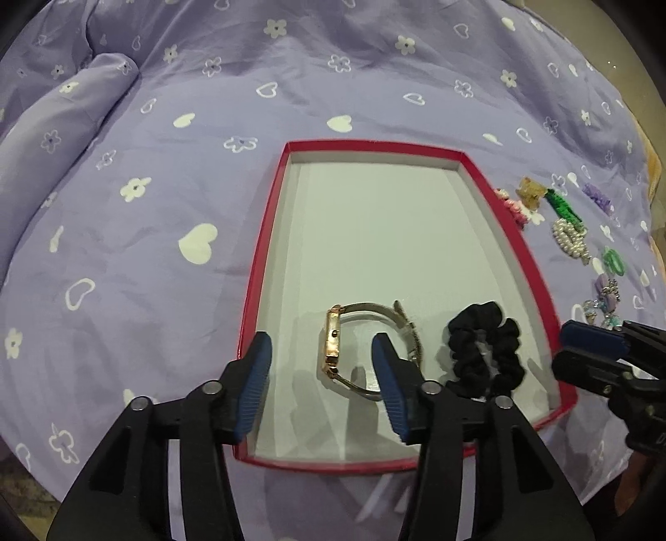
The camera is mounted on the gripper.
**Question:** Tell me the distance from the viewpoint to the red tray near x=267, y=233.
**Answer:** 19.0 cm

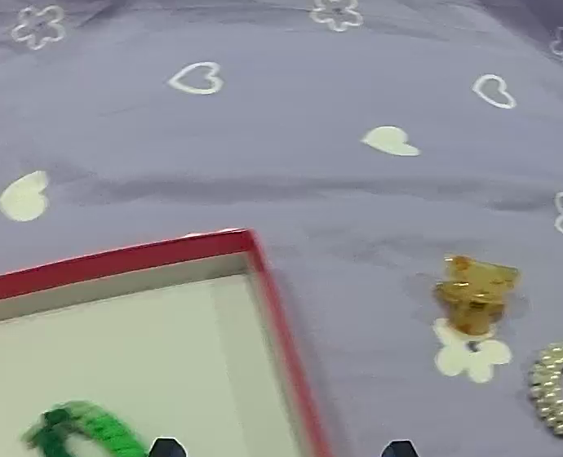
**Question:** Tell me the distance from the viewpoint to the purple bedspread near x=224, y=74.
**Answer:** 36.1 cm

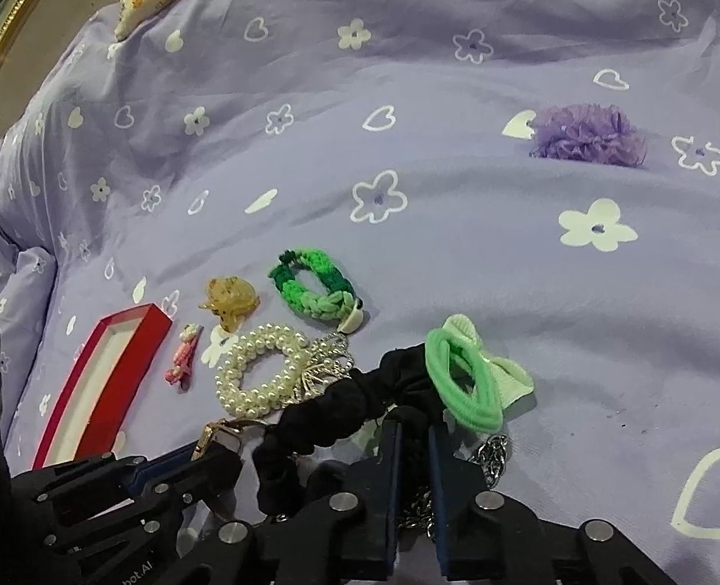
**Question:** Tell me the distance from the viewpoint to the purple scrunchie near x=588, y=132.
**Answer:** 17.6 cm

